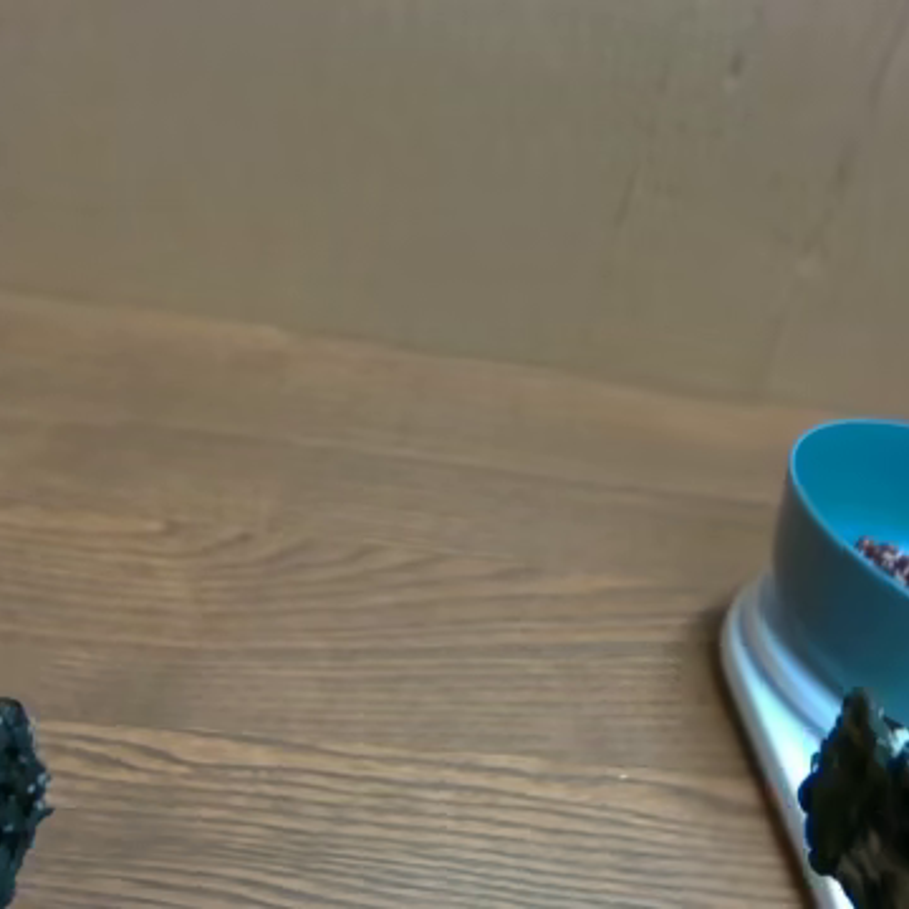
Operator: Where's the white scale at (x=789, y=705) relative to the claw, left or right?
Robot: Right.
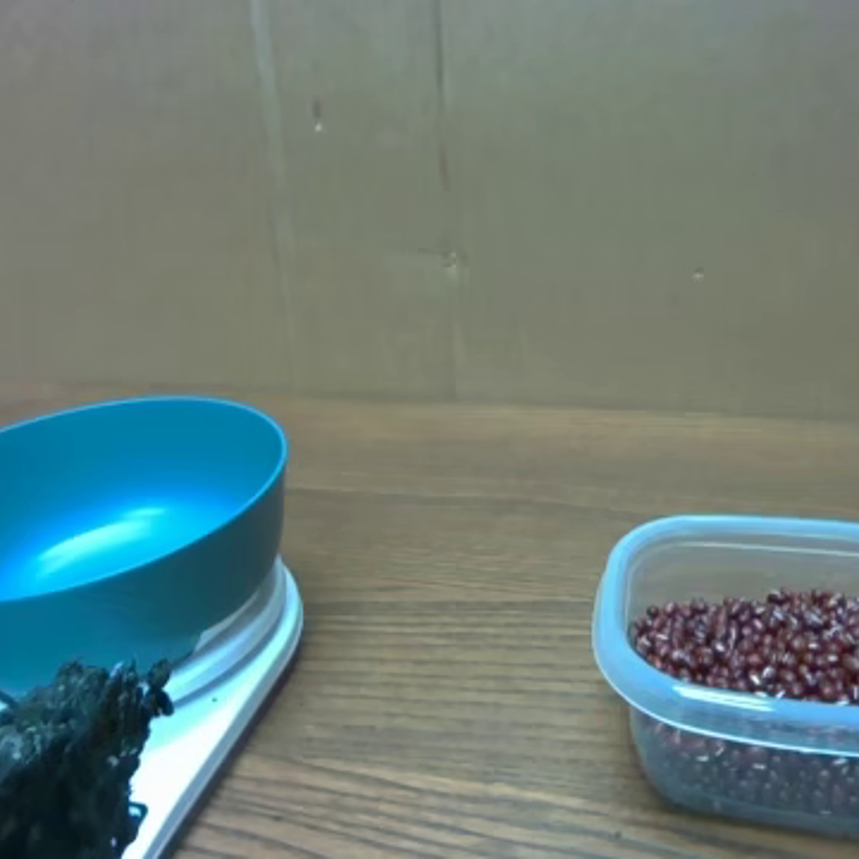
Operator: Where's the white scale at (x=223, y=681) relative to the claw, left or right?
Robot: Left.
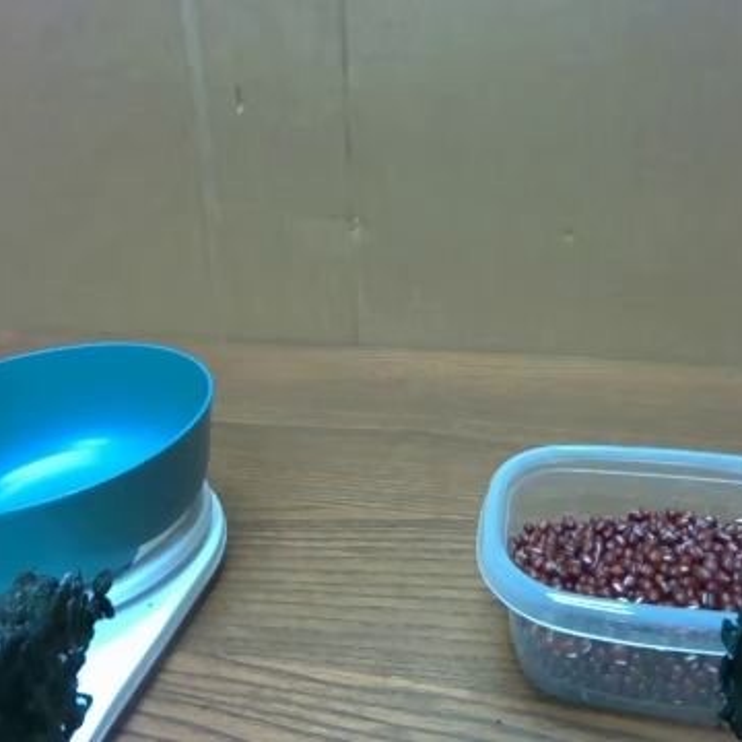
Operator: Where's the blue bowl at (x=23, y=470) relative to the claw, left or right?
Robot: Left.
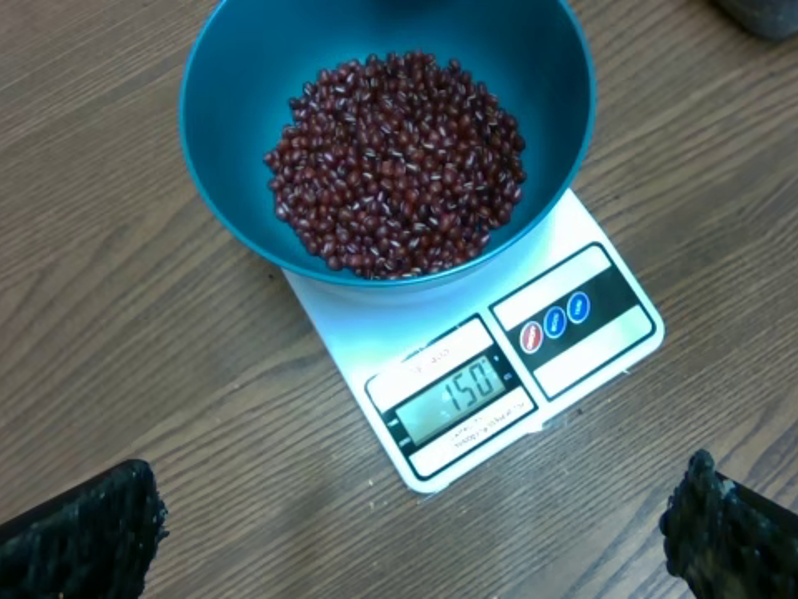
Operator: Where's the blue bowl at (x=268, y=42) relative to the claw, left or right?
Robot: Left.
